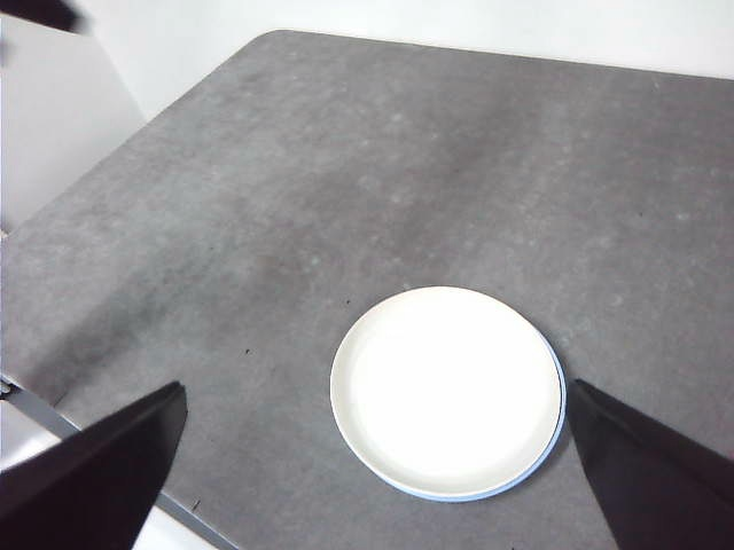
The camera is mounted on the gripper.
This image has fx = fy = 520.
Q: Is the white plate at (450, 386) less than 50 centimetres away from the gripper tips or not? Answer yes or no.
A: Yes.
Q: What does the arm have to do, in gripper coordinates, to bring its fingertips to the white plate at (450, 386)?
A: 6.9 centimetres to the right, 20.3 centimetres down, 31.0 centimetres forward.
